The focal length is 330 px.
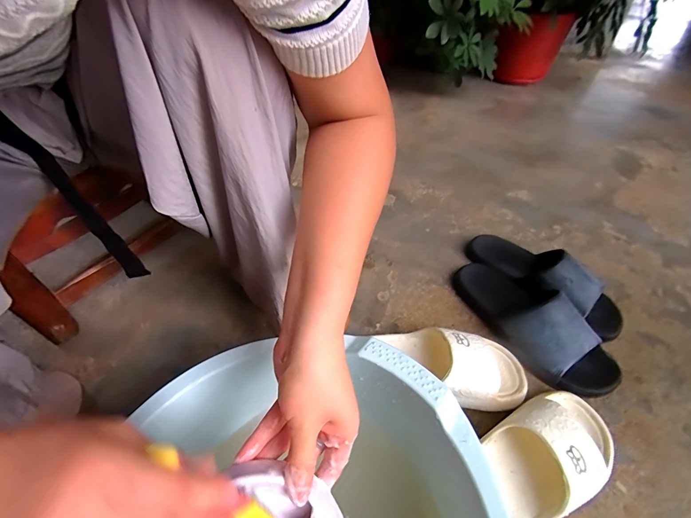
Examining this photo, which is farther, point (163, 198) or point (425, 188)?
point (425, 188)

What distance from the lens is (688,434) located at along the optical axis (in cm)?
41.4

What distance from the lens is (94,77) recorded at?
255 millimetres

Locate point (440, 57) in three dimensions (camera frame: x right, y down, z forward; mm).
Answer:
(307, -648, 1049)

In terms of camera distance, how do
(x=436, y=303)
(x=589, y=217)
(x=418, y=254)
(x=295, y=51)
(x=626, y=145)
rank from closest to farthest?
1. (x=295, y=51)
2. (x=436, y=303)
3. (x=418, y=254)
4. (x=589, y=217)
5. (x=626, y=145)

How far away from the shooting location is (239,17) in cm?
20.2

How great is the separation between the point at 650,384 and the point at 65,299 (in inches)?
34.72

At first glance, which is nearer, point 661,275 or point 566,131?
point 661,275

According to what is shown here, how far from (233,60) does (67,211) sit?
0.429 m

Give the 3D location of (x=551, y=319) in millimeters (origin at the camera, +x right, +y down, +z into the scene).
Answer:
(293, 87, 462)

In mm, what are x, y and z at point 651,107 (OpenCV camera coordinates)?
(1028, -510, 1093)

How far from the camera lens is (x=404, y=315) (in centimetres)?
55.8

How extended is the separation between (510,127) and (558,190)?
35.9cm

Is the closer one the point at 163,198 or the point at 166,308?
the point at 163,198

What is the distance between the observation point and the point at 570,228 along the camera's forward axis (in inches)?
27.99

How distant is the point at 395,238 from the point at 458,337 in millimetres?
278

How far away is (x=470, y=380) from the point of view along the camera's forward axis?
418 mm

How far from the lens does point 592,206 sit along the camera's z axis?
759mm

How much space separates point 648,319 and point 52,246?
949 millimetres

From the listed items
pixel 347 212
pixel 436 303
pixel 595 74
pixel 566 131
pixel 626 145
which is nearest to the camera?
pixel 347 212

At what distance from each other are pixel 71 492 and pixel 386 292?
1.610 feet

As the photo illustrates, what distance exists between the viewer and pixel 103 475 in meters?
0.154

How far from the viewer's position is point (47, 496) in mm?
144
